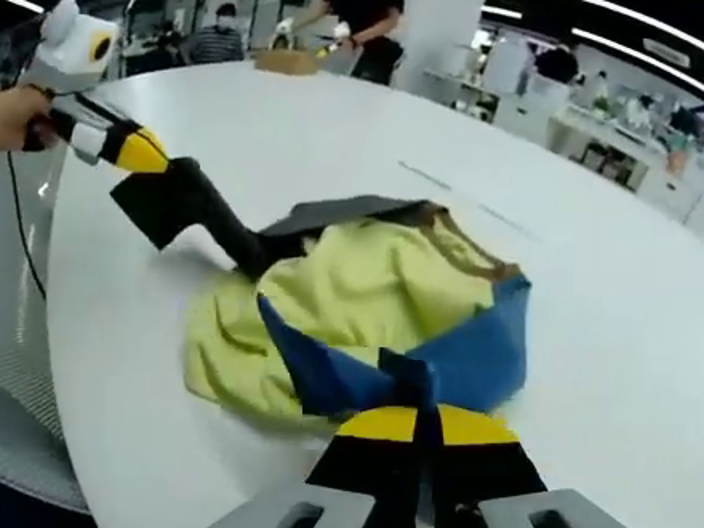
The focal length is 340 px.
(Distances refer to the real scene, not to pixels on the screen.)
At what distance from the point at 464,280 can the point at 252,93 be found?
90.1cm

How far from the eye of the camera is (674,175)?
1325mm

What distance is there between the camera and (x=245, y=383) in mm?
211

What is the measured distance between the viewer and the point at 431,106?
3.461ft

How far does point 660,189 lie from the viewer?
1430mm

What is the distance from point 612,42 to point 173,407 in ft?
21.418

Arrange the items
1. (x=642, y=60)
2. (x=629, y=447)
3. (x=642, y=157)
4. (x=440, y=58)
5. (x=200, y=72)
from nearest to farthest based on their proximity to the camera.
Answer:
(x=629, y=447) → (x=200, y=72) → (x=642, y=157) → (x=440, y=58) → (x=642, y=60)

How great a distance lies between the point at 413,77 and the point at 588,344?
9.801 ft

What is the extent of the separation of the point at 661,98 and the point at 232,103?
609.3 cm

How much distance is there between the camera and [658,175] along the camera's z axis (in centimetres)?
141.3

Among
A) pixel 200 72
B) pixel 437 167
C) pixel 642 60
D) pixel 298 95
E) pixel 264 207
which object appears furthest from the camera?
pixel 642 60

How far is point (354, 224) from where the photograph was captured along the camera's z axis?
37.5 centimetres

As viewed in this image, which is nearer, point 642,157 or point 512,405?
point 512,405

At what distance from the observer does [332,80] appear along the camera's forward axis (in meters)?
1.233

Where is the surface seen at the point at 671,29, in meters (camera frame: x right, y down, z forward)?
(4.254, -3.345, 2.224)

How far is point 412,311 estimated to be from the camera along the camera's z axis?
0.295 m

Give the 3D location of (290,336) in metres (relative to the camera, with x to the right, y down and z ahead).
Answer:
(-0.026, 0.030, 0.139)

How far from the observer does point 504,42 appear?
6.386 feet

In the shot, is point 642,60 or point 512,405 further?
point 642,60

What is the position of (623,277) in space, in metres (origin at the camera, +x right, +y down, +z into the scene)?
(0.381, 0.026, 0.370)

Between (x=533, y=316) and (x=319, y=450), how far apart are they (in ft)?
0.793

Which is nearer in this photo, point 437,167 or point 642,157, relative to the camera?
point 437,167

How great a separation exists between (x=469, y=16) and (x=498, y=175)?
325.1cm
